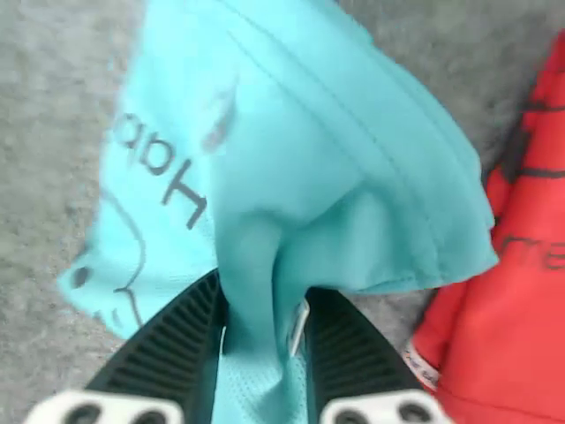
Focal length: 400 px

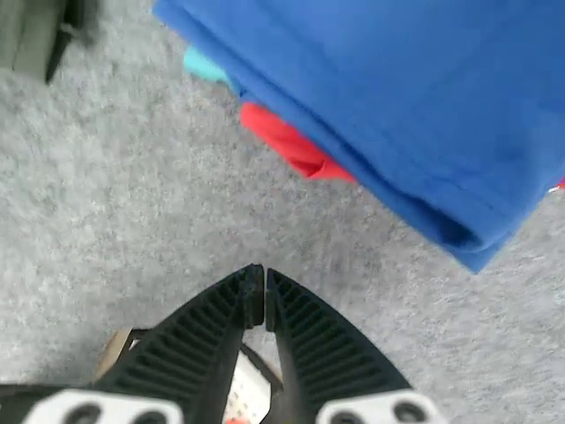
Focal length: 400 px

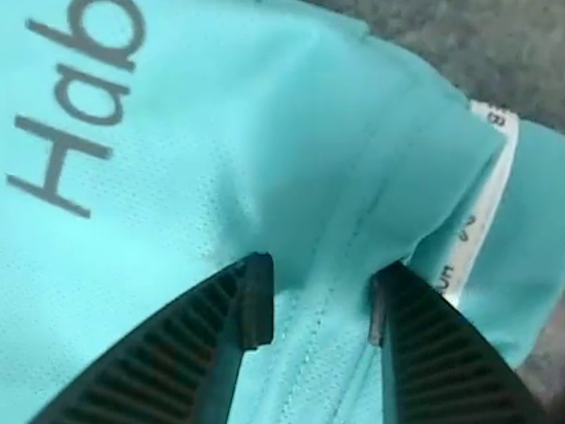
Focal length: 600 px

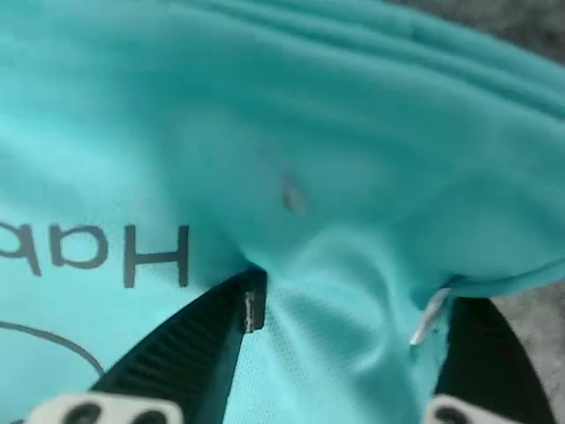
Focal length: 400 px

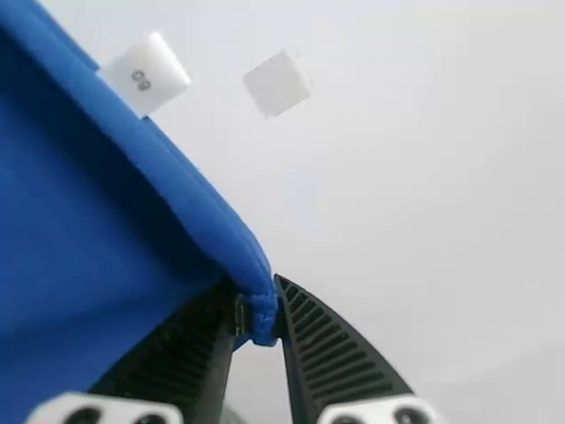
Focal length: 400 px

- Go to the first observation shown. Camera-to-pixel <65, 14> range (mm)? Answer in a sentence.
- The camera is separated from pixel <65, 14> by 173 millimetres.
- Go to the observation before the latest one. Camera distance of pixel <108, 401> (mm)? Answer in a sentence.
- Pixel <108, 401> is at a depth of 73 millimetres.
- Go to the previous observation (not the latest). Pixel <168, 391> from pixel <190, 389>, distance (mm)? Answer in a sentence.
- The real-world distance between pixel <168, 391> and pixel <190, 389> is approximately 4 millimetres.
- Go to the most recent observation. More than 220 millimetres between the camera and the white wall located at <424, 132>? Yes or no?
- yes
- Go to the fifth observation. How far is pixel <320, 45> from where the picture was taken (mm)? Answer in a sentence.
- The distance from the camera to pixel <320, 45> is 349 millimetres.
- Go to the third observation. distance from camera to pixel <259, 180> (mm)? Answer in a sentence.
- The camera is separated from pixel <259, 180> by 126 millimetres.
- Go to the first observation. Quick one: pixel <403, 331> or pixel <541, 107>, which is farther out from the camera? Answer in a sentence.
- Between pixel <403, 331> and pixel <541, 107>, the one that lies farther from the camera is pixel <403, 331>.
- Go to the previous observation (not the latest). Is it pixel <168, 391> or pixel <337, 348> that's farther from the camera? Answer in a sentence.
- Of pixel <168, 391> and pixel <337, 348>, the more distant from the viewpoint is pixel <337, 348>.
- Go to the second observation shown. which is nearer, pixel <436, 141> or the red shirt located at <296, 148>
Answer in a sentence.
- Weighing pixel <436, 141> against the red shirt located at <296, 148> for camera distance, the nearer is pixel <436, 141>.
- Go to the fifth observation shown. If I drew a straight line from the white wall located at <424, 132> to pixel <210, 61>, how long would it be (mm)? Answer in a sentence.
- The distance separating the white wall located at <424, 132> and pixel <210, 61> is roughly 206 millimetres.
